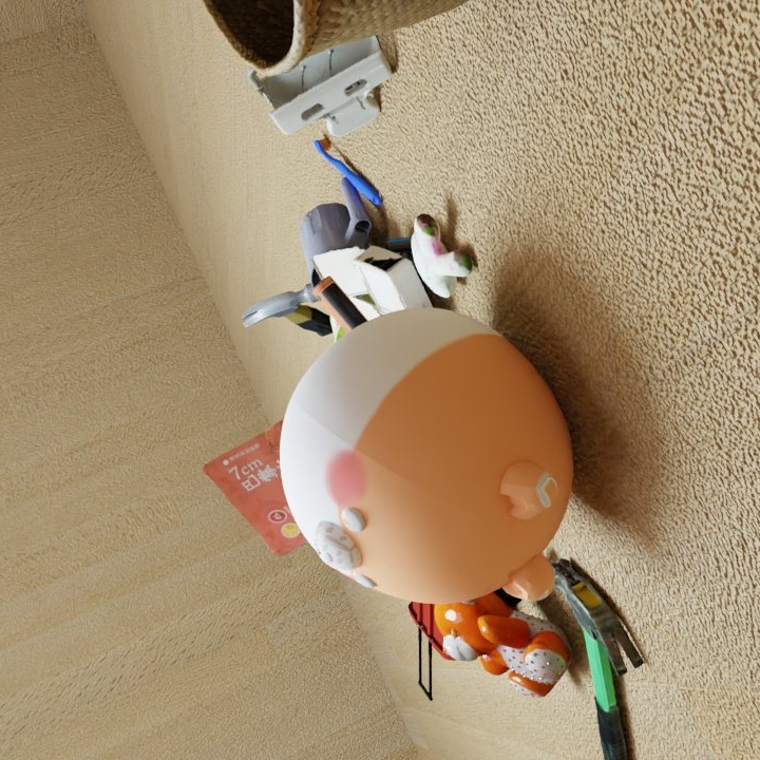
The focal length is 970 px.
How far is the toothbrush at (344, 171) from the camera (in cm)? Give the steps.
Edges: (316, 140), (381, 204)
True span across the line of sight: about 11.3 cm
Span in the image = sqrt((381 - 316)^2 + (204 - 140)^2) = 91 px
Depth = focal length * true span / span in the image = 970 * 11.3 / 91 = 120.5 cm
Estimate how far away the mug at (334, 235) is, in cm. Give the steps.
Edges: (346, 178), (313, 285)
True span across the line of sight: about 13.9 cm
Span in the image = sqrt((346 - 313)^2 + (285 - 178)^2) = 112 px
Depth = focal length * true span / span in the image = 970 * 13.9 / 112 = 120.4 cm
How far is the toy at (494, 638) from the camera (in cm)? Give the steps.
Edges: (434, 605), (565, 671)
True span across the line of sight: about 17.2 cm
Span in the image = sqrt((565 - 434)^2 + (671 - 605)^2) = 147 px
Depth = focal length * true span / span in the image = 970 * 17.2 / 147 = 113.5 cm
